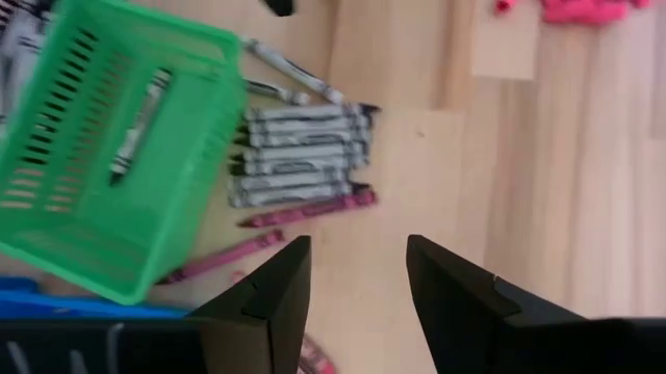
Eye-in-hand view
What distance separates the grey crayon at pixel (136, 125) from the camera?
Approximately 23.3 cm.
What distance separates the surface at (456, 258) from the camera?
Approximately 8.6 cm.
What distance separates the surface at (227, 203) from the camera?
Approximately 22.8 cm.
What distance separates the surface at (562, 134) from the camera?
Approximately 21.4 cm.
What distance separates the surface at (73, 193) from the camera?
Approximately 23.1 cm.
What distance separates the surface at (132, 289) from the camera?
Approximately 17.5 cm.
